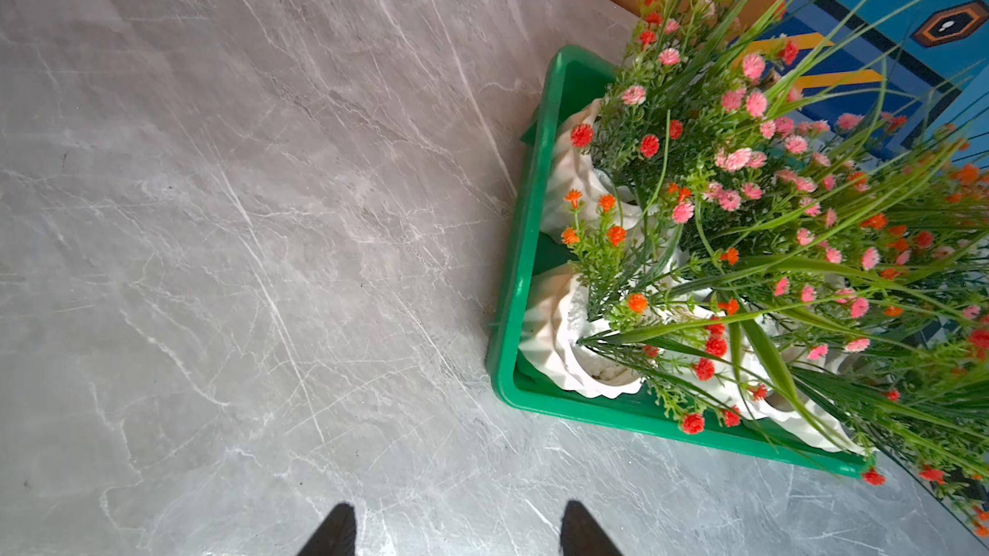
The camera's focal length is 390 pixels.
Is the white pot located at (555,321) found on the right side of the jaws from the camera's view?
Yes
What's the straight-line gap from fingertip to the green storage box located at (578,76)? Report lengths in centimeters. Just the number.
30.3
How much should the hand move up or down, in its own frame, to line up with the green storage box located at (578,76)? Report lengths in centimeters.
10.0 up
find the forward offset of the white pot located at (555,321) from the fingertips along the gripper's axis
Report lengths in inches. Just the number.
6.0
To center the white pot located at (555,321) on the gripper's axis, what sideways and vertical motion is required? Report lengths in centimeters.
5.9 right, 3.1 down
